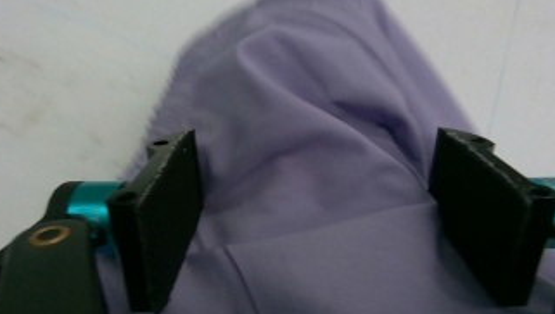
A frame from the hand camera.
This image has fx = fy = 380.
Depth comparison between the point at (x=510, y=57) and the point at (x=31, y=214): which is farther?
point at (x=510, y=57)
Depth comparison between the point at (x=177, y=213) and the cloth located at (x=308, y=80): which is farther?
cloth located at (x=308, y=80)
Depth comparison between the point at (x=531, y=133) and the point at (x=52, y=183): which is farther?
point at (x=531, y=133)
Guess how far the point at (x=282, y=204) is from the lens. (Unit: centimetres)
13.6
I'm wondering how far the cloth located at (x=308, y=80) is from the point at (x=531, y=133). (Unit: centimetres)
10.8
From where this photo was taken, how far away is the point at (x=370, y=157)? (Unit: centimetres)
14.6
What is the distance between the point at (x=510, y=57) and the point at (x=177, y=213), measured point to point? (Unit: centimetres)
19.4
